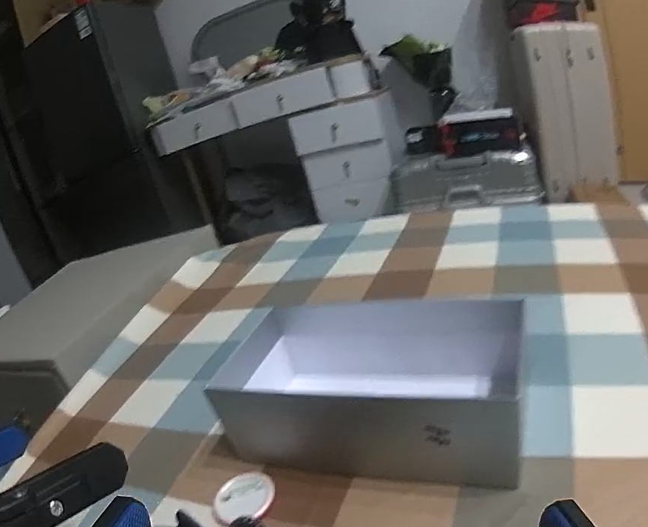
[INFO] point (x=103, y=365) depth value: 18.9 in
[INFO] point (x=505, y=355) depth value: 11.2 in
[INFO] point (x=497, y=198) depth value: 55.1 in
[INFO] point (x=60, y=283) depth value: 30.7 in
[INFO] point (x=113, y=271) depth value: 27.3 in
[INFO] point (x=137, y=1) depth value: 77.3 in
